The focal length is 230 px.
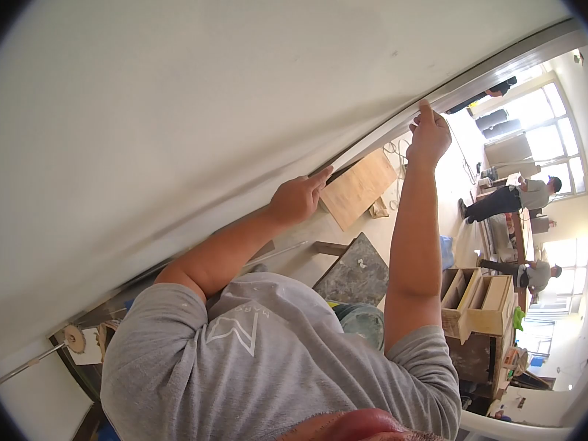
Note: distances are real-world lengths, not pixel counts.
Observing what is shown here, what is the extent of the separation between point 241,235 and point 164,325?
22.2 centimetres

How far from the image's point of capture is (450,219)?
2.220 meters

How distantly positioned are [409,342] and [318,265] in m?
1.275

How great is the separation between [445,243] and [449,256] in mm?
180

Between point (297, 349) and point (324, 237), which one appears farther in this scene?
point (324, 237)

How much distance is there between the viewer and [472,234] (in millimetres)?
2399

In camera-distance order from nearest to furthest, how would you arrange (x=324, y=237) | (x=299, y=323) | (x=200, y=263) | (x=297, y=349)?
1. (x=297, y=349)
2. (x=299, y=323)
3. (x=200, y=263)
4. (x=324, y=237)

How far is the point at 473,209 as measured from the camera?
2.325 metres

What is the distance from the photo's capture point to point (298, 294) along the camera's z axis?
0.397 m

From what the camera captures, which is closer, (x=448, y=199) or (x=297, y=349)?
(x=297, y=349)

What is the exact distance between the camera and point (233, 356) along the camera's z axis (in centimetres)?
18.4

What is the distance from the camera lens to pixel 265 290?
38.2cm

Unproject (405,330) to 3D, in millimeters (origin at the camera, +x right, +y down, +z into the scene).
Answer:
(177, 175, 295)

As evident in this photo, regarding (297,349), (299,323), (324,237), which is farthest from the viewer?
(324,237)

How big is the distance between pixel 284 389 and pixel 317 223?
143.4 cm

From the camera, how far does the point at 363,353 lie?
0.776 ft

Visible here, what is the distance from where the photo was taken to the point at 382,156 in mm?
1404

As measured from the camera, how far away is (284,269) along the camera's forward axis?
150.1cm

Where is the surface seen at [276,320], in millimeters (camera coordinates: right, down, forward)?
(-24, 139, 291)

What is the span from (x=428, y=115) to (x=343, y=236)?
136.3 centimetres

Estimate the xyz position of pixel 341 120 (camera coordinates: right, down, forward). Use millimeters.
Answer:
(69, -148, 304)

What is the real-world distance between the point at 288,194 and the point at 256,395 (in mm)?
339
